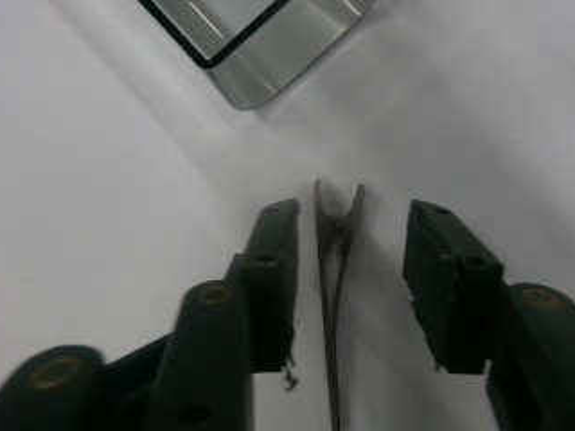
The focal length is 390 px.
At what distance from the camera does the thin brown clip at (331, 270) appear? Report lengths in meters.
0.126 metres.
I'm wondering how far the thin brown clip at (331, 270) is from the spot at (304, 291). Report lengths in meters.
0.011 metres.
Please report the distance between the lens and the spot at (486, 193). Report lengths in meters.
0.123 metres.
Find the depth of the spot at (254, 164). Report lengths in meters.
0.129 metres.
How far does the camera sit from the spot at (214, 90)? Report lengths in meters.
0.131 metres.
